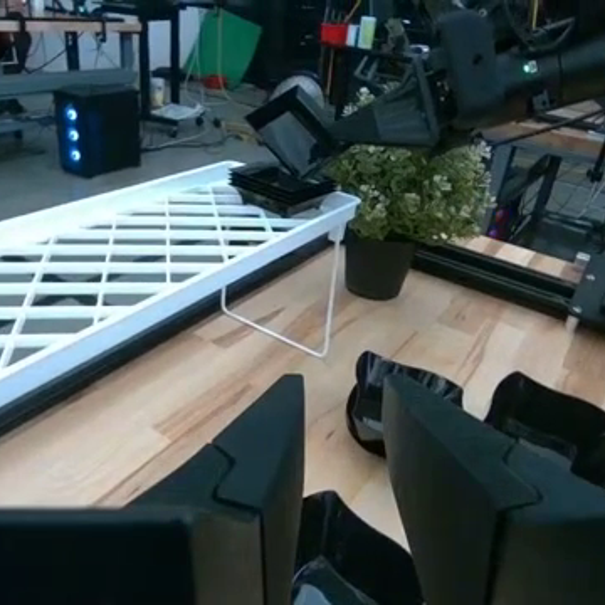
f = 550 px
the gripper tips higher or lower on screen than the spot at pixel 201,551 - higher
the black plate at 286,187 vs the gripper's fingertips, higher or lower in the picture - higher
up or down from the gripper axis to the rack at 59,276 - down
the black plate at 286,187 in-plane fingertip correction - left by 2 cm and up by 0 cm
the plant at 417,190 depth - 50 cm
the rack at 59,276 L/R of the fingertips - left
